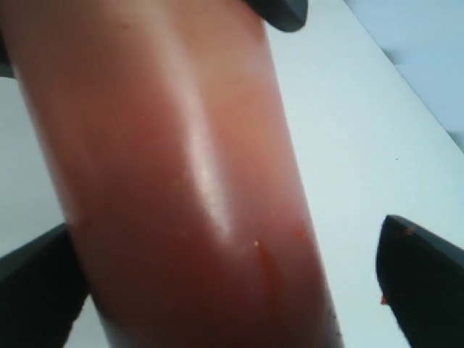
Side of the bottle near 182,182 with respect to the end effector: left or right? -> Left.
Homework: given the wrist camera view, must the robot's hand move up or down to point directly at the bottle near 182,182? -> Up.
The bottle near 182,182 is how far from the camera (cm)? Round it. -> 8 cm.
